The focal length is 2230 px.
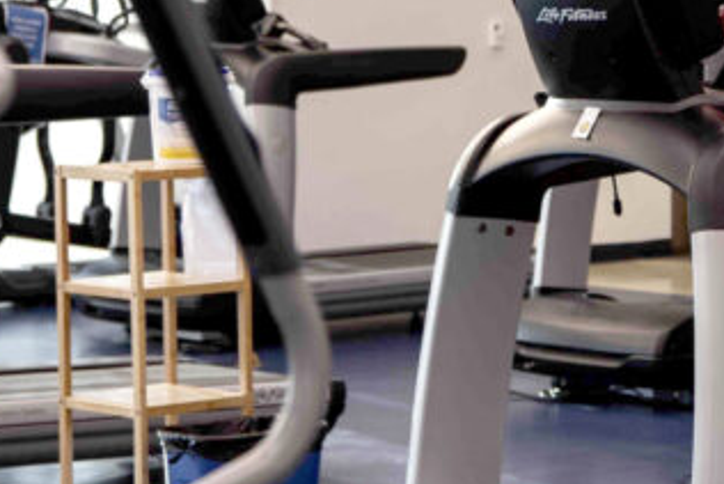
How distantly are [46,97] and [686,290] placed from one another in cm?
478

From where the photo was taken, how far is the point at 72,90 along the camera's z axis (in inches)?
192

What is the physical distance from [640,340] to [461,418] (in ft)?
7.49

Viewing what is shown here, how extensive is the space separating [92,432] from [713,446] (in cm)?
236

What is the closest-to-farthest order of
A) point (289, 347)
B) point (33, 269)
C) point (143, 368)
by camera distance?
point (289, 347), point (143, 368), point (33, 269)

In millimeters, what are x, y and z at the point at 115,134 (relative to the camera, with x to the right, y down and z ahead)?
(-955, -419, 8709)

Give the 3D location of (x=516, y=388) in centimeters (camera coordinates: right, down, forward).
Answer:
(48, 46, 695)

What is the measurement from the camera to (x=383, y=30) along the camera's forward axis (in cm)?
971

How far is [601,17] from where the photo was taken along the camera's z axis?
365 centimetres

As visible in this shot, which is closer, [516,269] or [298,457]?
[298,457]

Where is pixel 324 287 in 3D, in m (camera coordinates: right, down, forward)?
(-0.13, 0.16, 7.87)

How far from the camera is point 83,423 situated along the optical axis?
5456mm

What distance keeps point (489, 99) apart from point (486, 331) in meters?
6.32

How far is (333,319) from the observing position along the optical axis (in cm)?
810

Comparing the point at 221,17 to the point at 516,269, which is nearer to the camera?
the point at 516,269

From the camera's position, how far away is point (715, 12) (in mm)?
3668

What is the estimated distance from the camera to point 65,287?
4.63 m

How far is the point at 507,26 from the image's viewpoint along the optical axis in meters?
10.1

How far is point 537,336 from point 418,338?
71.9 inches

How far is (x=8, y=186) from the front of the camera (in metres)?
8.03

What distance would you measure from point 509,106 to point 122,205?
203 centimetres

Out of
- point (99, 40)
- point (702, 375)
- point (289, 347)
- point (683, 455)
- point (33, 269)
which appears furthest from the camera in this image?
point (33, 269)

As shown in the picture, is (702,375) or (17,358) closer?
(702,375)
